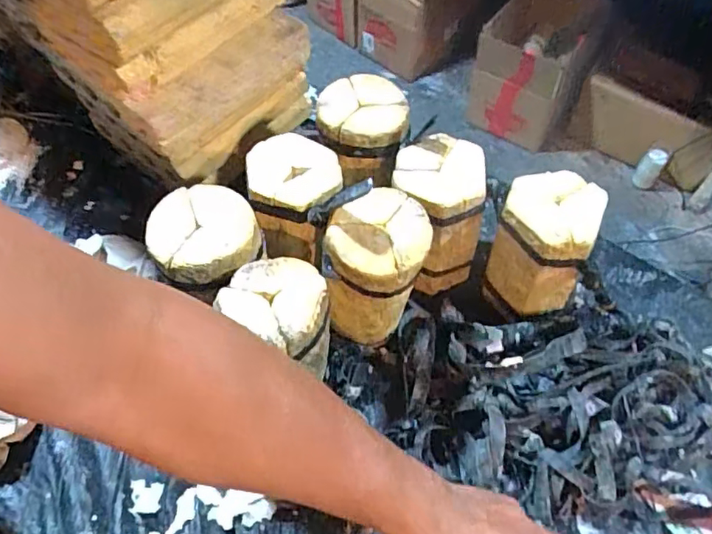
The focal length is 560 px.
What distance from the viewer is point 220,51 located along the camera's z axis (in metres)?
0.545

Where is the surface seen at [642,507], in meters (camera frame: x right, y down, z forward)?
(0.251, 0.211, 0.489)

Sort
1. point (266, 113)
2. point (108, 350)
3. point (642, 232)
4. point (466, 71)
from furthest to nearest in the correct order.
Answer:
point (466, 71) > point (642, 232) > point (266, 113) > point (108, 350)

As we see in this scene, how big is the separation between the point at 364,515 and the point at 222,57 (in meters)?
0.428

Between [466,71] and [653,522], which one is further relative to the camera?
[466,71]

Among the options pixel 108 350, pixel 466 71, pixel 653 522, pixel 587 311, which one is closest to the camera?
pixel 108 350

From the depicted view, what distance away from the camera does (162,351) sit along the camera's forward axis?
0.923 ft

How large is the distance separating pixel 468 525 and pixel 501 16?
1708 millimetres

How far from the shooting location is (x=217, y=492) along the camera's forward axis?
50.9 centimetres

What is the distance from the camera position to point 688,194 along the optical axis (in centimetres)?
164.2

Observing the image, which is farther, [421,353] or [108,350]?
[421,353]

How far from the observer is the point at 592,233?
0.479m

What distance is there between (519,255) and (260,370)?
0.288 metres

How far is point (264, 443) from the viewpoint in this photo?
0.321 metres

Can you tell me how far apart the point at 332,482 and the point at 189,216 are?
24.8 cm

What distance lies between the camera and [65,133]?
0.713 meters

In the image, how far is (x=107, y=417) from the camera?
0.927 feet

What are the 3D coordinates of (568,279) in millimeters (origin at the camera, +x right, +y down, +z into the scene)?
(195, 11, 512)

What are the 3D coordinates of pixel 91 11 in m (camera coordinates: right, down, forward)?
(-0.207, -0.201, 0.446)

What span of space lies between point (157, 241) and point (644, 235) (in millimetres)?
1445

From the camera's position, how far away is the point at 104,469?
1.700ft

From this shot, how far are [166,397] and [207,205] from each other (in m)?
0.227

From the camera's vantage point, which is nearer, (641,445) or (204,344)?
(204,344)
